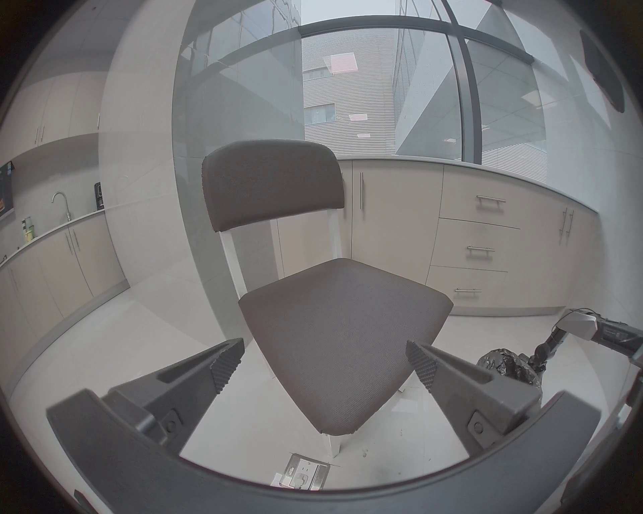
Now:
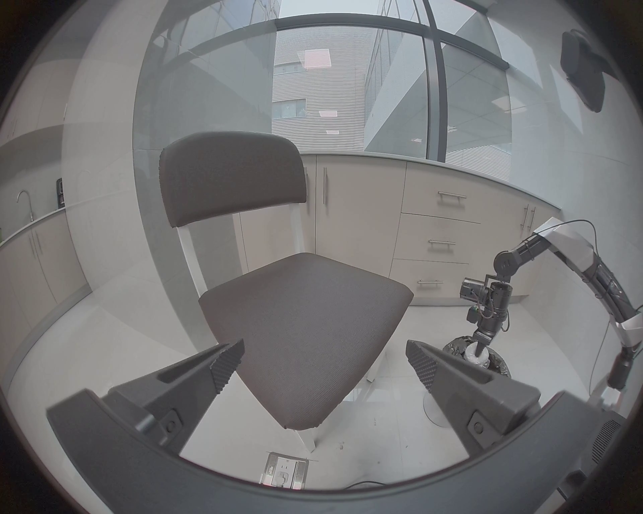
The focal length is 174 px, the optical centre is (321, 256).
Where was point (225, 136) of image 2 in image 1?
[265, 144]
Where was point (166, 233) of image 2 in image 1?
[207, 237]
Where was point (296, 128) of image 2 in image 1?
[327, 133]
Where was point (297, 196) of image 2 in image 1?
[335, 202]
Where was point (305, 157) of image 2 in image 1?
[342, 163]
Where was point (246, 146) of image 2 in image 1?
[285, 153]
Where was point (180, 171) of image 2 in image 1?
[222, 179]
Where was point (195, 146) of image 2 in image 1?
[235, 154]
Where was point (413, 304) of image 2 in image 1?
[453, 313]
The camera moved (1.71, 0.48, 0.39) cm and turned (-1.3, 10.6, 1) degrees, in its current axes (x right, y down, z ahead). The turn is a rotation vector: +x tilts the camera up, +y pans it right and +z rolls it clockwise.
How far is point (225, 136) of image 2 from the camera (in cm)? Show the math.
In image 1: (265, 144)
Lens distortion: too large to triangulate
Depth by eye ≈ 31.5 cm
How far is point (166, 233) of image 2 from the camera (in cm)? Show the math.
In image 1: (207, 237)
Lens distortion: too large to triangulate
Depth by eye ≈ 42.6 cm
